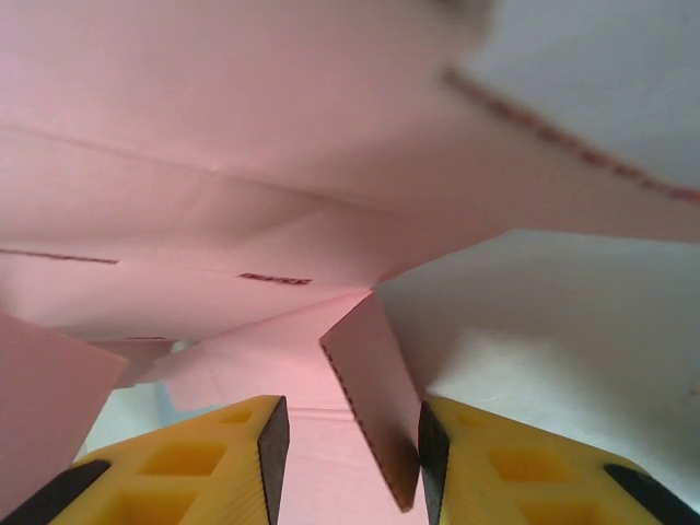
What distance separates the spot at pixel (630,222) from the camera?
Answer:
8.2cm
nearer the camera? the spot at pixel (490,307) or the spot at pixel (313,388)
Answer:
the spot at pixel (490,307)
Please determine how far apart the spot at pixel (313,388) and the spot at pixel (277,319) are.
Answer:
3.3cm
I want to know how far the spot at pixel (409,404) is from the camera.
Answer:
11.0cm
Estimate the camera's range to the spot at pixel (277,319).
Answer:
18.3cm
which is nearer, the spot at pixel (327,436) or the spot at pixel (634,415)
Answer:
the spot at pixel (634,415)
